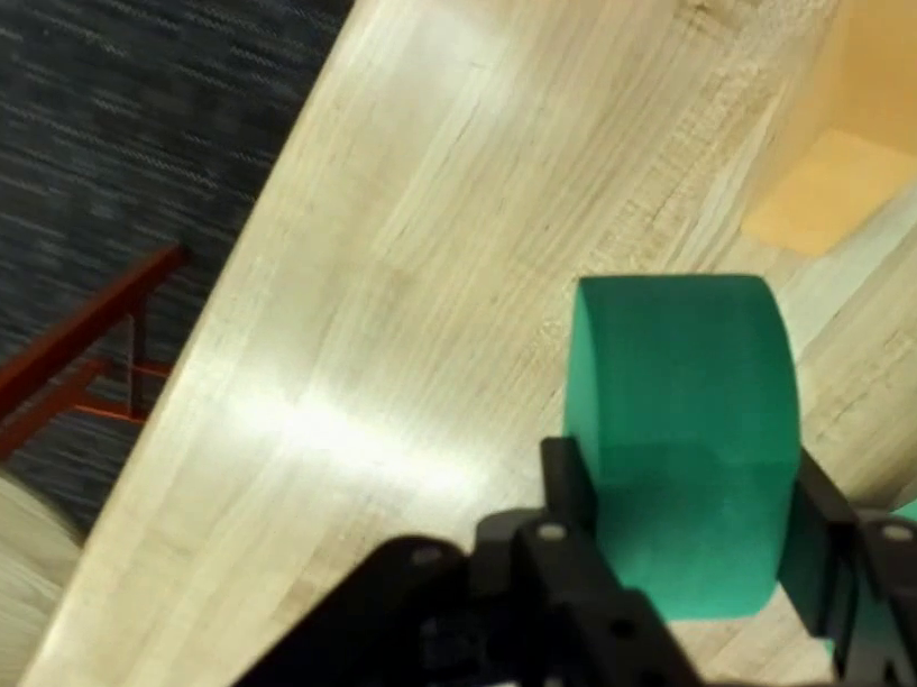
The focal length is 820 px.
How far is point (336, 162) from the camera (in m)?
0.35
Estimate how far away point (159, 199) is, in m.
1.35
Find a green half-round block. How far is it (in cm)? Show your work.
Position in the image: (689, 439)
Edges: (681, 275), (681, 620)
Span in pixels = 620 - 275 = 345 px
True span: about 6.6 cm
Depth = focal length * true span / span in pixels = 820 * 6.6 / 345 = 15.7 cm
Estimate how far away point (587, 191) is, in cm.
34.8
